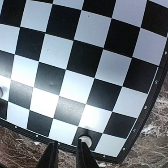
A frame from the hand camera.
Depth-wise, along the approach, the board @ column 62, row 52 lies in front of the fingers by 9.1 centimeters.
